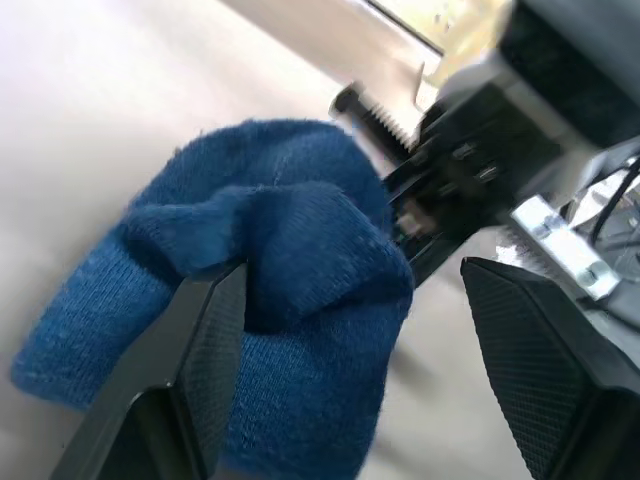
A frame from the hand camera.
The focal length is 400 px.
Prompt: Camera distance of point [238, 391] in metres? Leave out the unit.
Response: 0.099

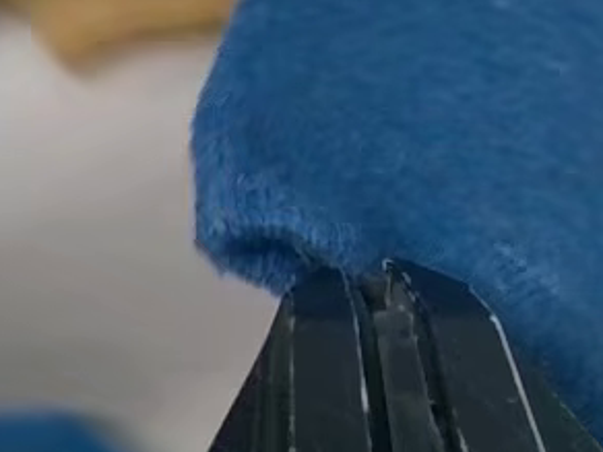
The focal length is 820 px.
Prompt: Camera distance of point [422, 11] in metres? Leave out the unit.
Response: 0.117

